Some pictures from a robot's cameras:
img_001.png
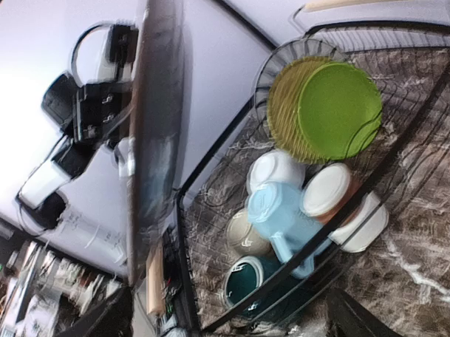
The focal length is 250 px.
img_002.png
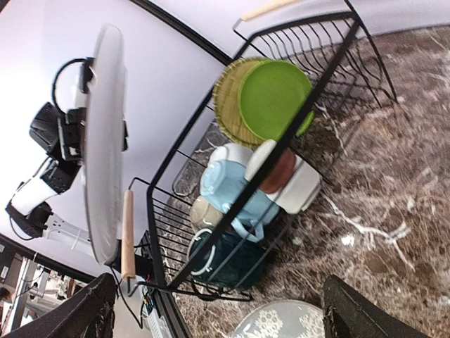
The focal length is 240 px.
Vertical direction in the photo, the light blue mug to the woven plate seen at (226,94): up.
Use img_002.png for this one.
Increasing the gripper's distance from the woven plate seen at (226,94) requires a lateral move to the left.
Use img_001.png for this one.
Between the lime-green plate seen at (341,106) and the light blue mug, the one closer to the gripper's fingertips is the light blue mug.
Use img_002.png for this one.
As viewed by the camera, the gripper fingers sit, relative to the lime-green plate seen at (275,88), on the left.
